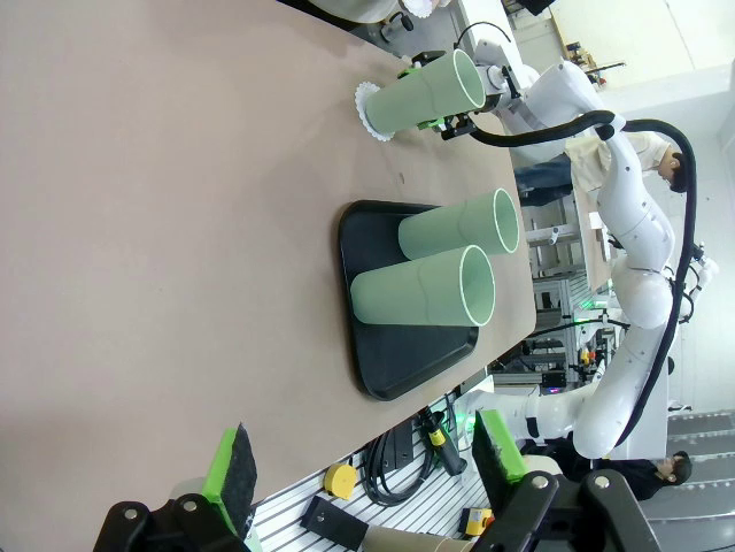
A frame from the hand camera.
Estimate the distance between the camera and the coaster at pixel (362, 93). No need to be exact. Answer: 58 centimeters.
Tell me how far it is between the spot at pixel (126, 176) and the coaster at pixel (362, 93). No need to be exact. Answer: 38 centimeters.
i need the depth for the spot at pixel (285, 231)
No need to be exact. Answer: 44 centimeters.
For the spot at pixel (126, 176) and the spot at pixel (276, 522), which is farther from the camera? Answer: The spot at pixel (276, 522).
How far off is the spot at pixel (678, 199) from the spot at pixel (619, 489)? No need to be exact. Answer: 542 centimeters.
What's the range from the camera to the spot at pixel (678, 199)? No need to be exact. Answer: 393 centimeters.
